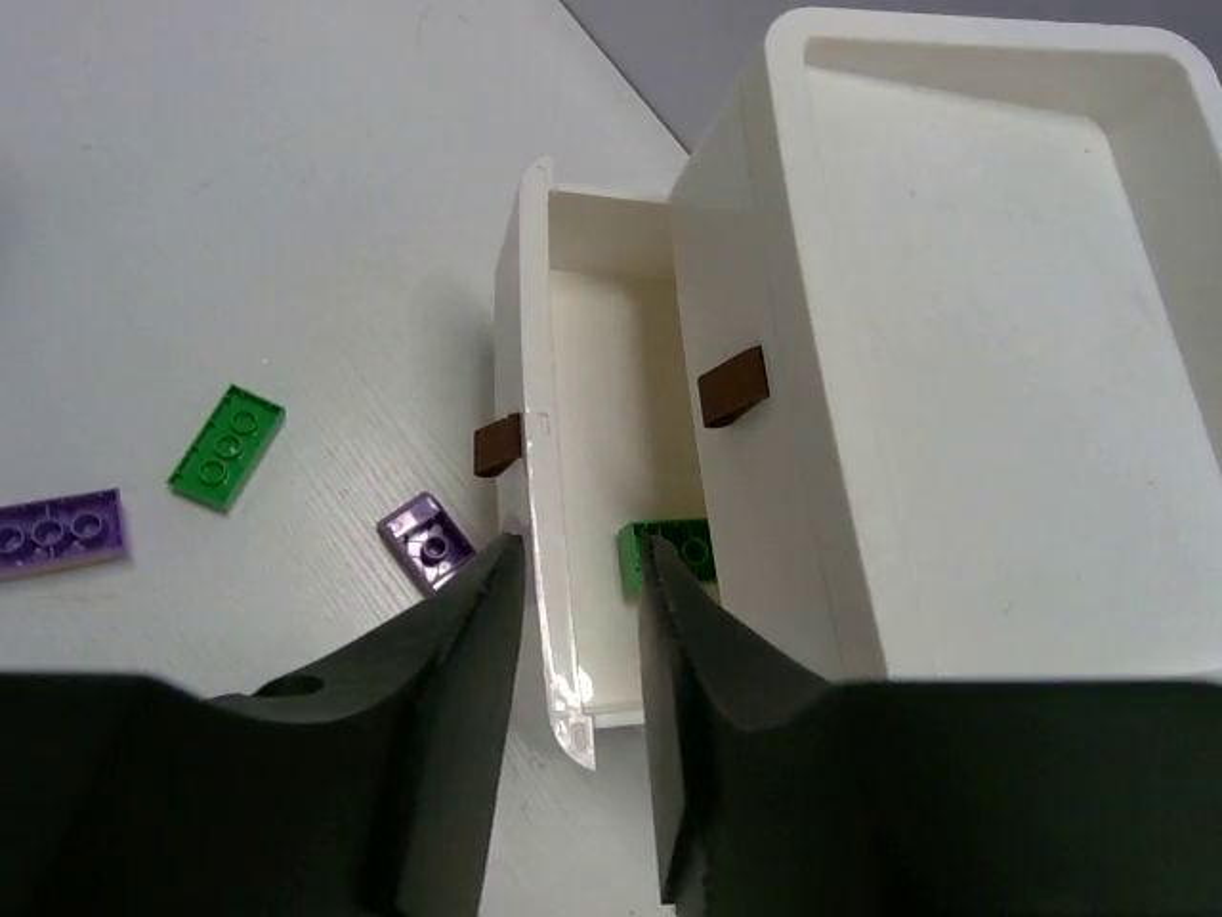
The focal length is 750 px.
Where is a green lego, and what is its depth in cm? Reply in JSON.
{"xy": [231, 444], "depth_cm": 40.6}
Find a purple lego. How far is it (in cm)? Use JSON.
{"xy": [48, 535], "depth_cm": 36.1}
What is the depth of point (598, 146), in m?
0.549
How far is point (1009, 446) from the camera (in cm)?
26.1
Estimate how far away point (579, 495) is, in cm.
37.2
